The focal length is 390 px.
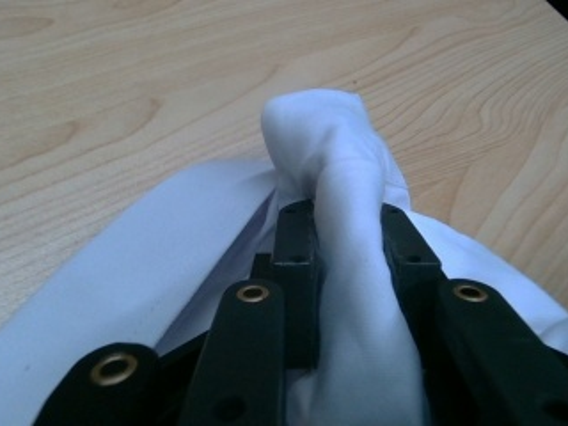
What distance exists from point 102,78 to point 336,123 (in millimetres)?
112

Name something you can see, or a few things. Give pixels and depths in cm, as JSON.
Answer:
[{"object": "shirt", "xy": [341, 160], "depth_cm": 10.2}]

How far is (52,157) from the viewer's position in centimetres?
14.7

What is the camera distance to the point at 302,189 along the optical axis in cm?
11.8

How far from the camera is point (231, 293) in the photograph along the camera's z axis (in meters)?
0.073

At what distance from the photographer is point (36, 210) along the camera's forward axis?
0.441 ft

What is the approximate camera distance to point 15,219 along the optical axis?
0.131 metres

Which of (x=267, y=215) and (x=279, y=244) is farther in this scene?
(x=267, y=215)

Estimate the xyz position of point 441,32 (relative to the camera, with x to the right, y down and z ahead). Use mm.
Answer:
(105, -120, 252)

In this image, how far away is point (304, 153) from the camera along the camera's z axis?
0.114 meters

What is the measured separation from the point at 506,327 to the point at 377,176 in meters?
0.052

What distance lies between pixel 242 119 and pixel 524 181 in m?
0.157

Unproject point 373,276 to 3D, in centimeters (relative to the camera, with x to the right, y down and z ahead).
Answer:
(1.9, 1.3, 7.9)

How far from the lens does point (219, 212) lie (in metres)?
0.140

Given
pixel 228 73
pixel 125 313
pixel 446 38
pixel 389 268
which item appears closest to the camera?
pixel 389 268

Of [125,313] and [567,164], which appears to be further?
[567,164]

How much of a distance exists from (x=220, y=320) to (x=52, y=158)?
117mm

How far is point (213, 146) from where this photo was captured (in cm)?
16.4
